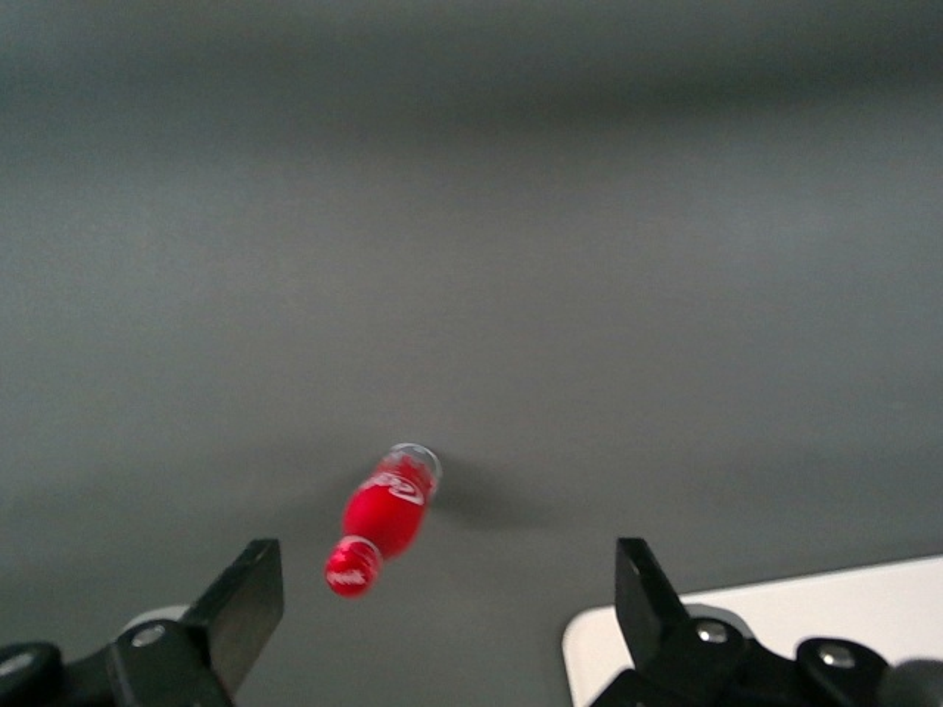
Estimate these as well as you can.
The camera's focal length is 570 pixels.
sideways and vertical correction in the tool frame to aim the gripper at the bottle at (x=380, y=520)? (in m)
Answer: Left by 0.055 m, down by 0.083 m.
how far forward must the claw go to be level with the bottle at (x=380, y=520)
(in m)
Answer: 0.207 m.
